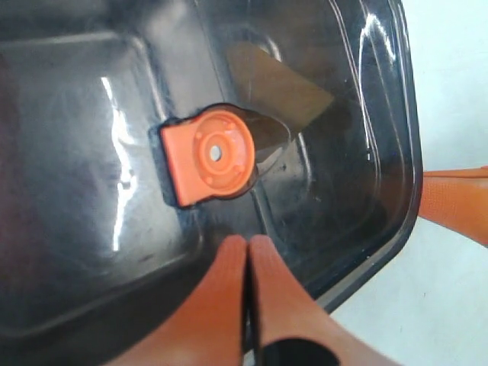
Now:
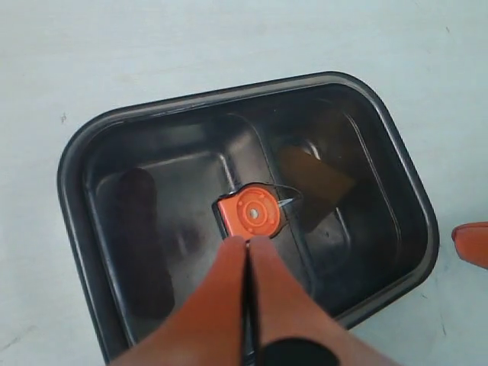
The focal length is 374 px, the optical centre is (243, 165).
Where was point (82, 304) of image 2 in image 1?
out of view
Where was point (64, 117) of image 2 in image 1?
out of view
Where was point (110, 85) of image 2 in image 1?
out of view
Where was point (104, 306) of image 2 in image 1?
out of view
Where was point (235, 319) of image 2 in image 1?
on the gripper
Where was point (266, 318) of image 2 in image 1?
on the gripper
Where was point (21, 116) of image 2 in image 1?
out of view
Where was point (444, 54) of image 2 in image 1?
out of view
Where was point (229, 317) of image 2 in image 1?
on the gripper
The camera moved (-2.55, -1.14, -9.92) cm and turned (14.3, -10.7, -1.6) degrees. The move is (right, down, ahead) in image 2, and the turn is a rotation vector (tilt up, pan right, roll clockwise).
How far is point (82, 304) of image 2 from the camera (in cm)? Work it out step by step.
In image 1: out of view, so can't triangulate
Depth by eye ≈ 22.8 cm
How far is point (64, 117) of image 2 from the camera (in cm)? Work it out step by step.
In image 1: out of view, so can't triangulate
Depth by eye ≈ 25.9 cm
